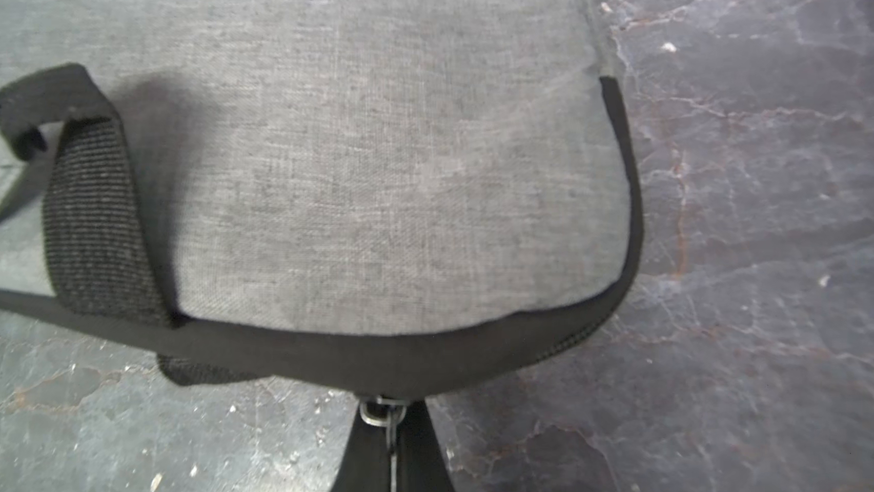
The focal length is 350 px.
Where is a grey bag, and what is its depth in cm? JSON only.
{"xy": [330, 189], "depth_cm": 8.5}
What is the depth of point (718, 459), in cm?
9.4
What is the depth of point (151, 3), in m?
0.125
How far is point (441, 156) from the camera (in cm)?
8.9
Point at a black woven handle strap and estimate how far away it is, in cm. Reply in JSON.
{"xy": [101, 274], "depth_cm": 7.8}
